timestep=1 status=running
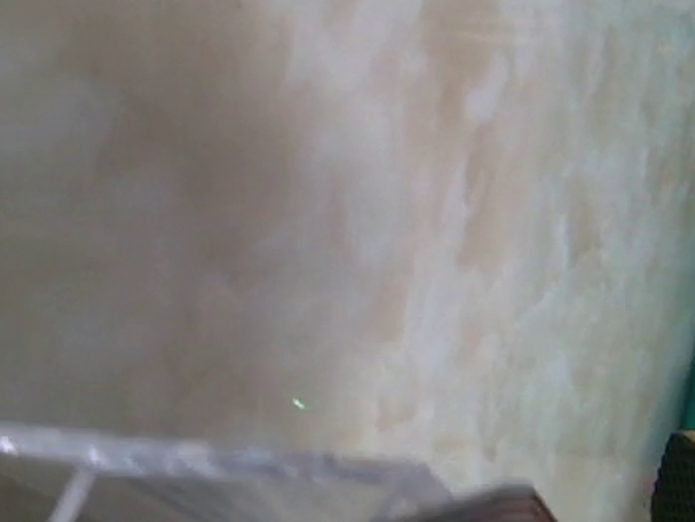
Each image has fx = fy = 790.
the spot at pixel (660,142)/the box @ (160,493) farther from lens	spot at pixel (660,142)
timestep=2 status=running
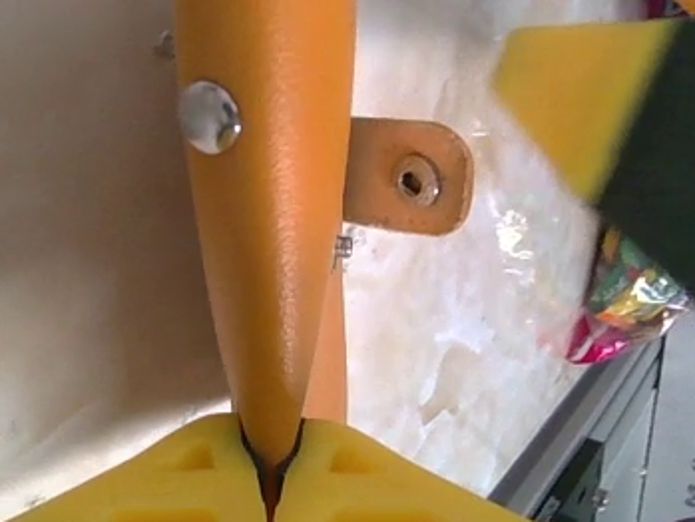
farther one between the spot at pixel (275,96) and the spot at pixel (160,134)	spot at pixel (160,134)
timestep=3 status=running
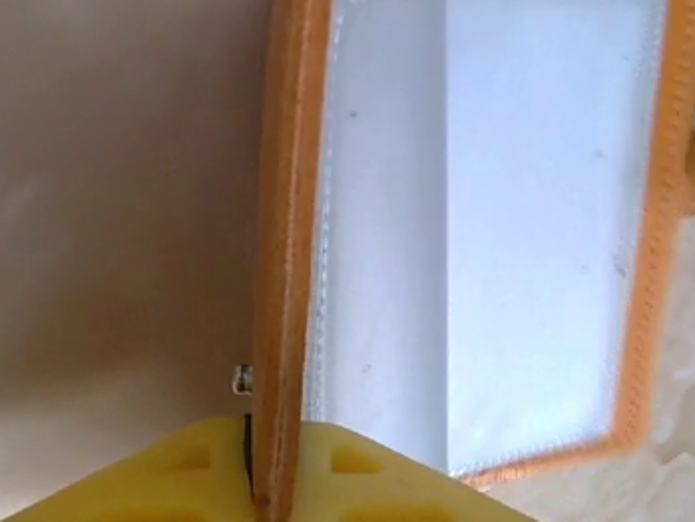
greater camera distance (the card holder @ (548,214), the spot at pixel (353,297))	card holder @ (548,214)
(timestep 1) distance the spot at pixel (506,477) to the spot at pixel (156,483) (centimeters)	17.7
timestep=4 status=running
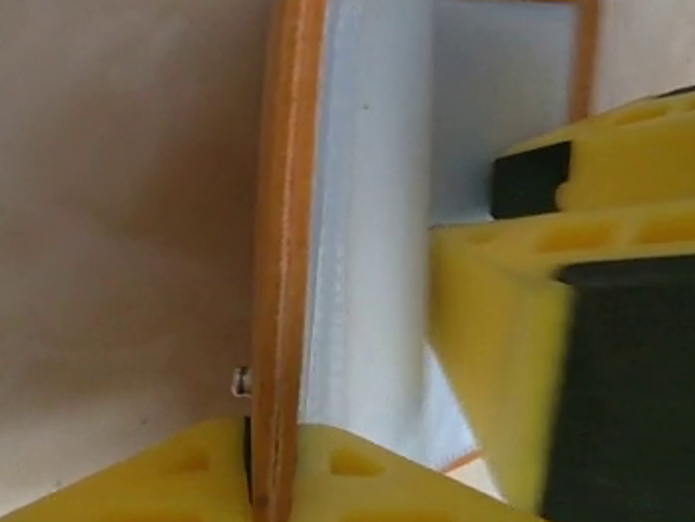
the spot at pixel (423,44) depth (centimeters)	12.5
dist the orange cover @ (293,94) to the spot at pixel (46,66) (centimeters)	4.9
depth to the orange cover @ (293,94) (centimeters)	7.4
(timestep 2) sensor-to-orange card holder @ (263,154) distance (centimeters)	7.4
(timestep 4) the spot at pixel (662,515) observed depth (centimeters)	9.8
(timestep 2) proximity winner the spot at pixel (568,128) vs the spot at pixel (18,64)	spot at pixel (18,64)
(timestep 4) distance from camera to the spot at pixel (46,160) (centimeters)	10.8
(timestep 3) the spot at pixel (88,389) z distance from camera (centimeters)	12.1
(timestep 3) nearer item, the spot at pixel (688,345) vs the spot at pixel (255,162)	spot at pixel (255,162)
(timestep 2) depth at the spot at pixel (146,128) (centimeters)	13.3
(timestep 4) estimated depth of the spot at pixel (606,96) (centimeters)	20.5
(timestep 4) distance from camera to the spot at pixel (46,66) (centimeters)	10.5
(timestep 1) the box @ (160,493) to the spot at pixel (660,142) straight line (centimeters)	29.4
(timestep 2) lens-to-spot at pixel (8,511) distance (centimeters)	12.5
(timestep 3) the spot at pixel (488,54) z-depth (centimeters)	13.3
